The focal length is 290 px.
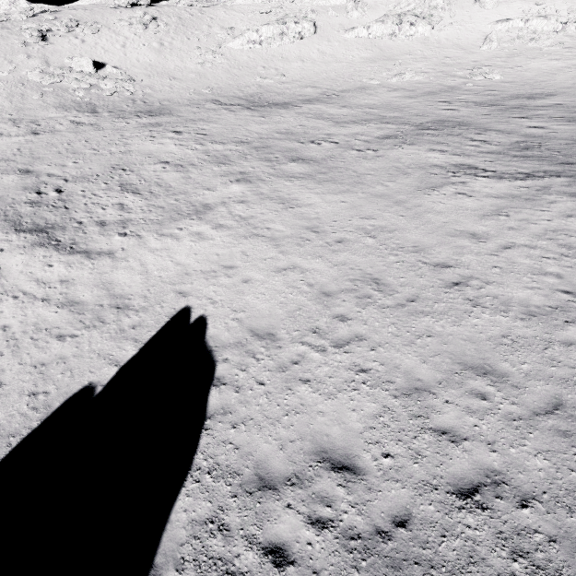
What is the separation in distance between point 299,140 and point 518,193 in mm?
13499

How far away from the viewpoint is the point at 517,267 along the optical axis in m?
9.60

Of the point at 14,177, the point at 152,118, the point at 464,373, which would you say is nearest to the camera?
the point at 464,373

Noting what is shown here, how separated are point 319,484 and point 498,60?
157ft

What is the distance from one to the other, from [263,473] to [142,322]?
6.58 meters

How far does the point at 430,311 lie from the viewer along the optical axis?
8.96 metres

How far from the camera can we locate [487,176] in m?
14.4

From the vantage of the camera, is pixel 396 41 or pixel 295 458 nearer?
pixel 295 458

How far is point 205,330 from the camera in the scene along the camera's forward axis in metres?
9.75

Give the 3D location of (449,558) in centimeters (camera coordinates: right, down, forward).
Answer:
(270, 454, 492)

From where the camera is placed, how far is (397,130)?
2098 cm

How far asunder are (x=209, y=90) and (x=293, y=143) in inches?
760

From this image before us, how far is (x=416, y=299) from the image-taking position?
937 centimetres

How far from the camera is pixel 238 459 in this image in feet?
21.8

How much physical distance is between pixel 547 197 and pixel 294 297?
11378 mm

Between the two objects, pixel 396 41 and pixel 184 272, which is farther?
pixel 396 41

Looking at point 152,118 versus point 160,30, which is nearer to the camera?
point 152,118

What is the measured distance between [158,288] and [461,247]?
1147 centimetres

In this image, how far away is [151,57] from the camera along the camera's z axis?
36.3m

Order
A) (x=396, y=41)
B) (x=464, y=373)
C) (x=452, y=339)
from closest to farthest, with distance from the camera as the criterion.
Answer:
(x=464, y=373), (x=452, y=339), (x=396, y=41)

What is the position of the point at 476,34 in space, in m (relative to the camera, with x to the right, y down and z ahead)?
(24.02, -32.22, 37.95)

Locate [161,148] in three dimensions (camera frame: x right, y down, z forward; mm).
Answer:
(-8791, -9686, 20540)

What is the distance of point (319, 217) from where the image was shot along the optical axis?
13.8m
